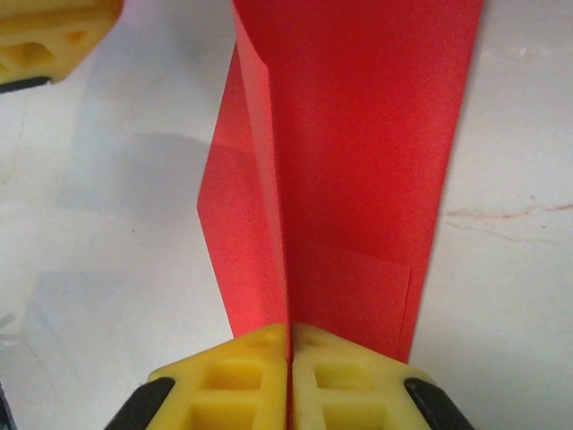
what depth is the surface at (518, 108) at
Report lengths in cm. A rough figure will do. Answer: 8 cm.
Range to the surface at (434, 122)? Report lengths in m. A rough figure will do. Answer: About 0.09 m from the camera.
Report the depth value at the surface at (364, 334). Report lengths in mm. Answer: 94 mm, roughly.
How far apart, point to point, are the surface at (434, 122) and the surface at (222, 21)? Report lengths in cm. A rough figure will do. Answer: It's about 11 cm.
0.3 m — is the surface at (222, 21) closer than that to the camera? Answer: Yes.
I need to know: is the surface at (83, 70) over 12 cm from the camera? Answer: Yes.
